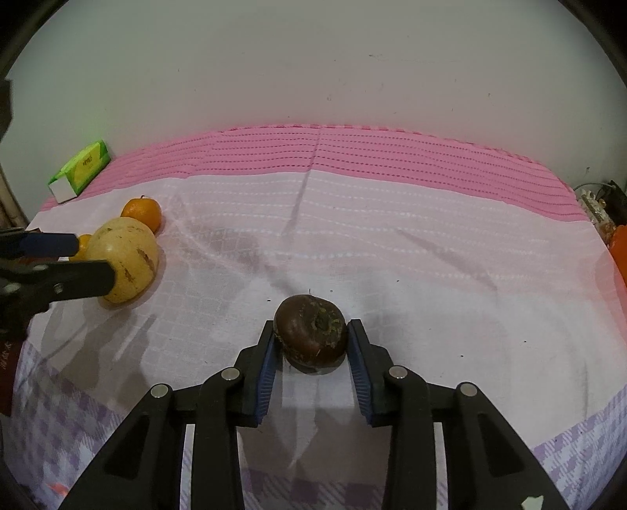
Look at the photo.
> Distance of point x=224, y=378 relative to the dark brown wrinkled round fruit located at x=310, y=337? Give it in inches. Digits only.
1.5
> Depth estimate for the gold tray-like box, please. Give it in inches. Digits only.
No gold tray-like box in view.
